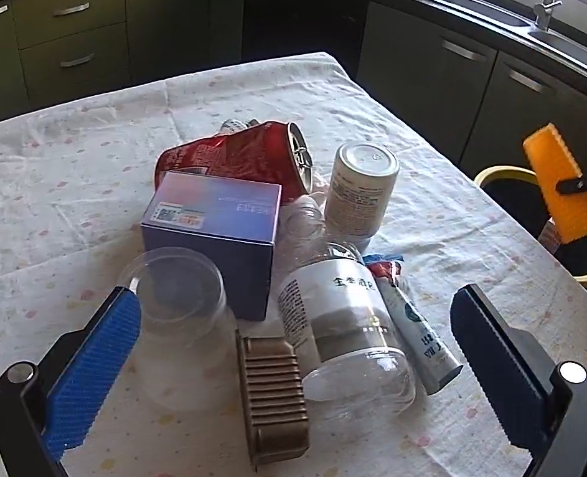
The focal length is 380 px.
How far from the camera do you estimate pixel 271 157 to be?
249 mm

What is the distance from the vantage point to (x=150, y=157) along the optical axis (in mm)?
369

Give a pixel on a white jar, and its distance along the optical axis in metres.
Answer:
(363, 187), 0.254 metres

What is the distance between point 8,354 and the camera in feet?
0.677

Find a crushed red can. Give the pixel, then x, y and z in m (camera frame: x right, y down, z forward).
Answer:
(258, 156), at (-0.024, -0.054, 0.252)

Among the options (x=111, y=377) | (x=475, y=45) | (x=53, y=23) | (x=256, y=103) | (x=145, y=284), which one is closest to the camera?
(x=111, y=377)

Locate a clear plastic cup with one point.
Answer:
(183, 319)

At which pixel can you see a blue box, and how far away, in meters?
(211,237), 0.205 meters

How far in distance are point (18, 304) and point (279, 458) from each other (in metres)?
0.218

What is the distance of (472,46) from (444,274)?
719mm

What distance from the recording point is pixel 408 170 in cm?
39.8

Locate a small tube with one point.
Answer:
(426, 337)

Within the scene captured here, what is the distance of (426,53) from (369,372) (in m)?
0.910

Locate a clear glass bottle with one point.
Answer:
(345, 325)

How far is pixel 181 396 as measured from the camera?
0.216 m

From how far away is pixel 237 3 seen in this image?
1295 mm

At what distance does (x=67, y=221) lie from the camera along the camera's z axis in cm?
29.7

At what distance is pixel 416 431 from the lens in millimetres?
213

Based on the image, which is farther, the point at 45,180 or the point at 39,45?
the point at 39,45

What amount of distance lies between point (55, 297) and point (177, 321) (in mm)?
148

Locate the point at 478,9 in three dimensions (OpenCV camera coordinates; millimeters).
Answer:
(575, -680, 918)

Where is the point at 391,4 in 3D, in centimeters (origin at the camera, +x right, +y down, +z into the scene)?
(26.5, -60.9, 85.0)

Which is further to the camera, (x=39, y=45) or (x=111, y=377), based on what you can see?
(x=39, y=45)
